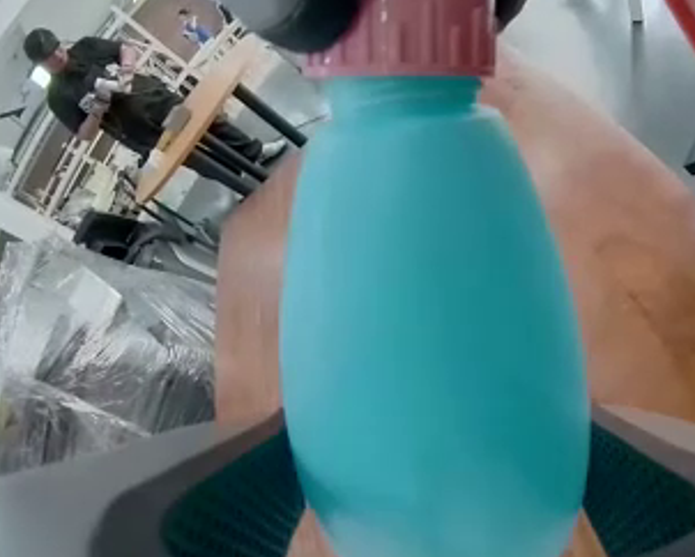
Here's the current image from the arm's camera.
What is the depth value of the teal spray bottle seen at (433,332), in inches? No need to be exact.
2 in
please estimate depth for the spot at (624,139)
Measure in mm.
222 mm
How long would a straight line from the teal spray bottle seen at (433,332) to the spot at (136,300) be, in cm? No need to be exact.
74 cm
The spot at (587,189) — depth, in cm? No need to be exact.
23 cm
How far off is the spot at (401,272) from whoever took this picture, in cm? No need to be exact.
5 cm
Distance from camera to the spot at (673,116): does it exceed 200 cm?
no
